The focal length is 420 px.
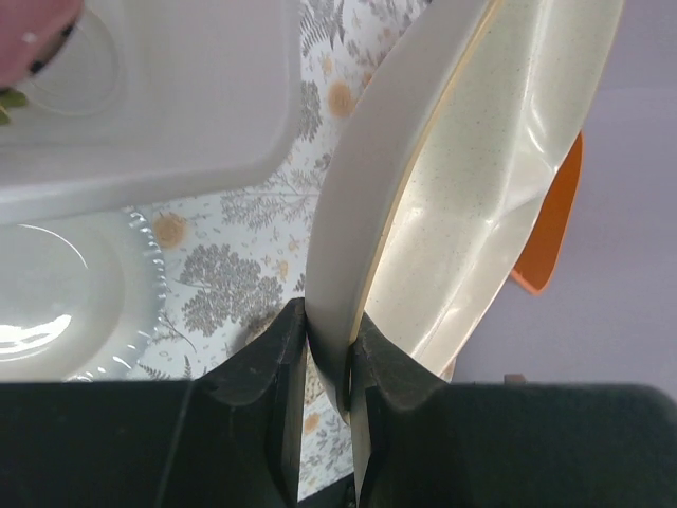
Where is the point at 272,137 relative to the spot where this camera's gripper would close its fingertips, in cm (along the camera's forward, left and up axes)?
(5.8, 2.8, 7.8)

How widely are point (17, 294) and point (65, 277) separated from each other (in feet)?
0.096

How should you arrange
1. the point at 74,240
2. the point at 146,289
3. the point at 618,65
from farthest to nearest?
the point at 618,65, the point at 146,289, the point at 74,240

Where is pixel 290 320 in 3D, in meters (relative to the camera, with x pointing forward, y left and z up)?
(0.118, 0.011, -0.018)

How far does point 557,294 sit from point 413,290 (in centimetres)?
71.6

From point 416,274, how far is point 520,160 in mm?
83

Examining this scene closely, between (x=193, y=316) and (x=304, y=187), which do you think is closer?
(x=193, y=316)

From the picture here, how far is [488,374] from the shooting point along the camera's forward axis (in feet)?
2.877

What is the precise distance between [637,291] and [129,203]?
83.8 cm

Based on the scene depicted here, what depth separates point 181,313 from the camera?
14.80 inches

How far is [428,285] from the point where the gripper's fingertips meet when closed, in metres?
0.087

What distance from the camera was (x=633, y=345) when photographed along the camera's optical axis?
0.721 meters

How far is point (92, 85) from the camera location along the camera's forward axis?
0.880 feet

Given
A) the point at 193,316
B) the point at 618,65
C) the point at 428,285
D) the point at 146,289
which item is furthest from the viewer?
the point at 618,65

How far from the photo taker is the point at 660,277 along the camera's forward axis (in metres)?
0.702

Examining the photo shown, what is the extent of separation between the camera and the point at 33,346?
0.282 m

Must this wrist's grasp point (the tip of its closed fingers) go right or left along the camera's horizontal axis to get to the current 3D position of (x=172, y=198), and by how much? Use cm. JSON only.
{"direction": "left", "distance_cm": 6.5}

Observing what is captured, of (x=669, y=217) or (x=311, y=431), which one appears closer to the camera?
(x=311, y=431)

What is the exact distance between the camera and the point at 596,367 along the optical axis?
2.473 ft

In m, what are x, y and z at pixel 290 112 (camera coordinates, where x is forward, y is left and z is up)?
(0.210, 0.020, 0.074)

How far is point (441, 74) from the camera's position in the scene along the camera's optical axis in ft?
0.271

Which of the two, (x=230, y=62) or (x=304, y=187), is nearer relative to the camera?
(x=230, y=62)

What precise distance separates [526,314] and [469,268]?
26.93 inches

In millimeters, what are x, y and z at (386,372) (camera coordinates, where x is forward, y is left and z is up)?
(83, -11, -23)

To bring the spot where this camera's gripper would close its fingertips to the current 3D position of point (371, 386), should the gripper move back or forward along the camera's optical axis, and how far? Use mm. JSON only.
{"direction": "back", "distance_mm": 76}

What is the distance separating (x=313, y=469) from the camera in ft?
1.881

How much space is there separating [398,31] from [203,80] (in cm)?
37.9
